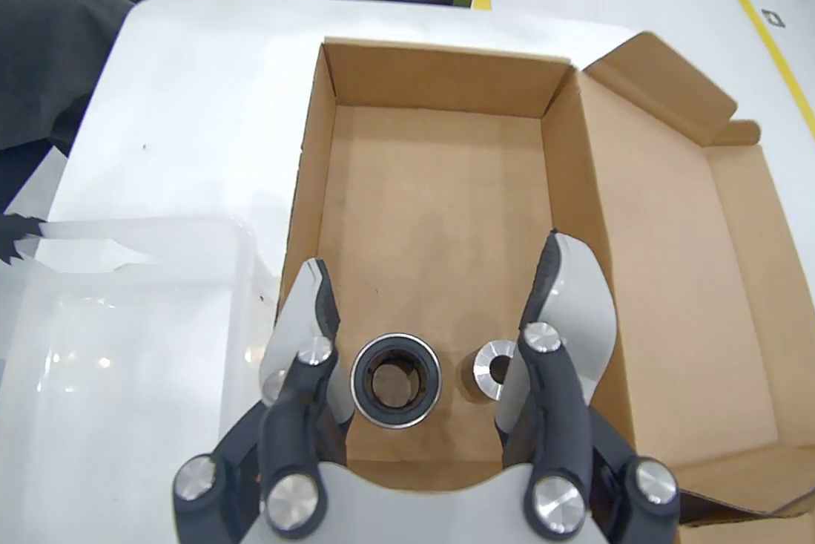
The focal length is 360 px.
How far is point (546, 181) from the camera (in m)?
0.33
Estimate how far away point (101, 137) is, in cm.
30.6
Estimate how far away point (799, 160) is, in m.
1.25
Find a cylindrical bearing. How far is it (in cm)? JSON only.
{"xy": [396, 372], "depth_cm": 25.5}
